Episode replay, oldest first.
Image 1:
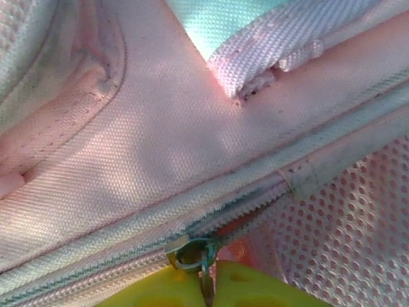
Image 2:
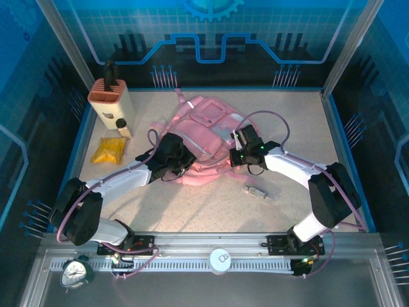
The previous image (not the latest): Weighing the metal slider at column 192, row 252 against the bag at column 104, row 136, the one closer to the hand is the metal slider.
